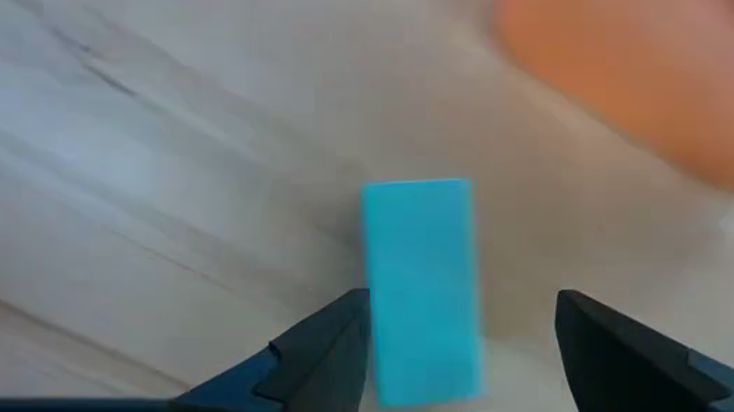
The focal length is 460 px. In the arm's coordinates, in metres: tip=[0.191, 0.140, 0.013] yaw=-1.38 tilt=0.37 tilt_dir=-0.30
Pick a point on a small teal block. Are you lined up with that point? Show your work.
Small teal block: at (418, 213)
Going straight down, the gripper lands at: (462, 307)
Gap right in the picture: about -0.012 m
Gap up in the picture: about 0.024 m
Picture right, in the arm's axes = (cos(yaw), sin(yaw)) = (cos(-1.38), sin(-1.38)) = (0.190, -0.982)
Picture up, in the arm's axes = (-sin(yaw), cos(yaw)) = (0.982, 0.190)
Move = gap right * picture right + gap up * picture up = -0.012 * (0.190, -0.982) + 0.024 * (0.982, 0.190) = (0.021, 0.016) m
Target = tip + move = (0.191, 0.140) + (0.021, 0.016) = (0.212, 0.156) m
Length of the move = sqrt(0.021^2 + 0.016^2) = 0.026 m
Lined up (within 0.02 m)? 0.026 >= 0.02, so no
